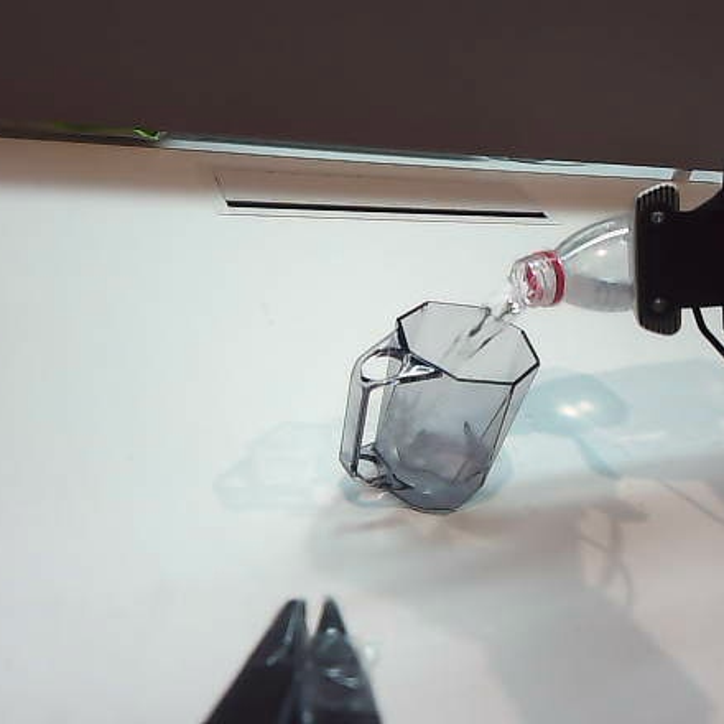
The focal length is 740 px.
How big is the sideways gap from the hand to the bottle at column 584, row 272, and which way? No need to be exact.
12 cm right

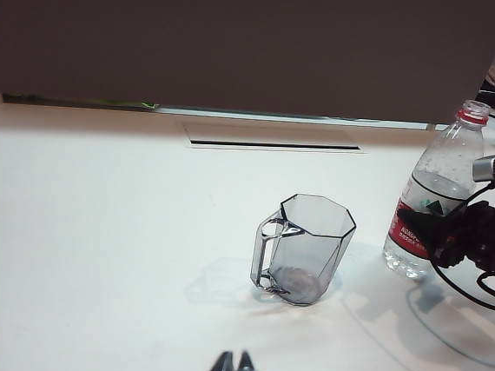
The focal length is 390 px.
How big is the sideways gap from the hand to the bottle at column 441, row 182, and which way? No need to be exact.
20 cm right

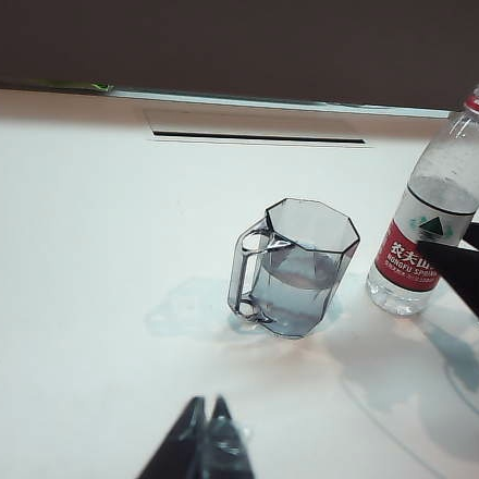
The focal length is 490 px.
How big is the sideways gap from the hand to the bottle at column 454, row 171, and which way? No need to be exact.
17 cm right

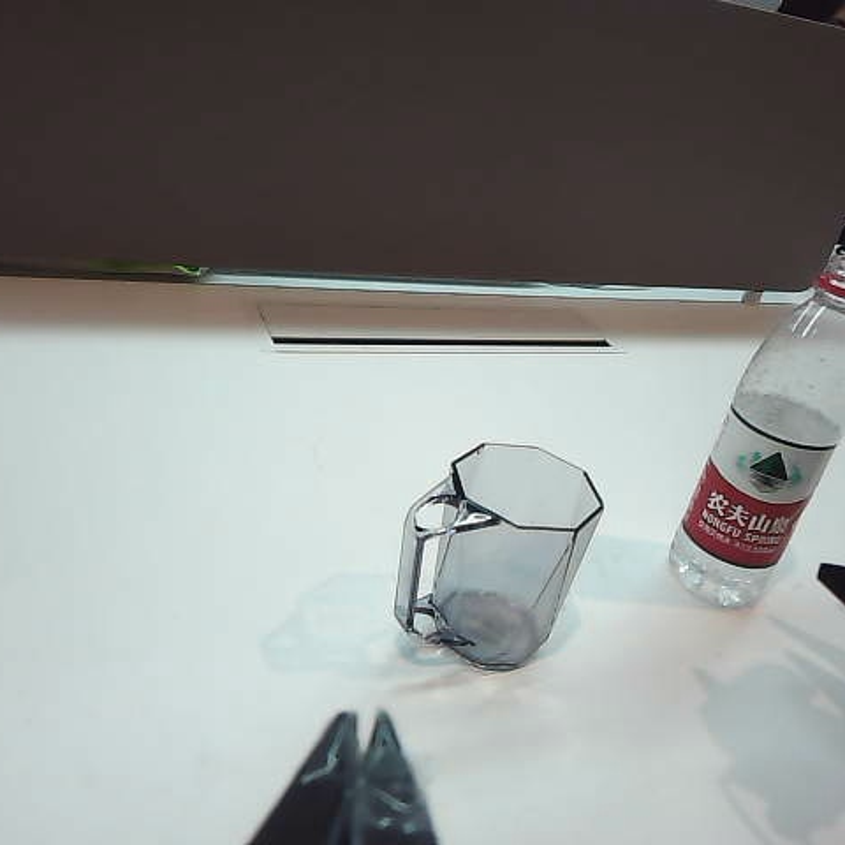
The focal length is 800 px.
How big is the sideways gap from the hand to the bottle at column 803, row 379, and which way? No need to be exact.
21 cm right

